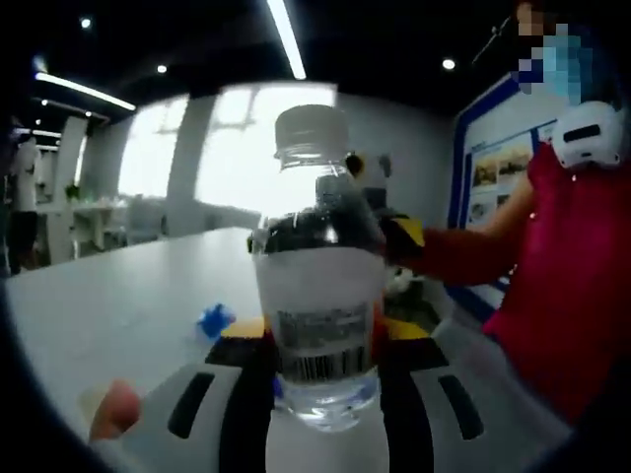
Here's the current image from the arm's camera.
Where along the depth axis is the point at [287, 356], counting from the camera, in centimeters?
7.8 centimeters

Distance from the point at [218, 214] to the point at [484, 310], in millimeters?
3121 millimeters

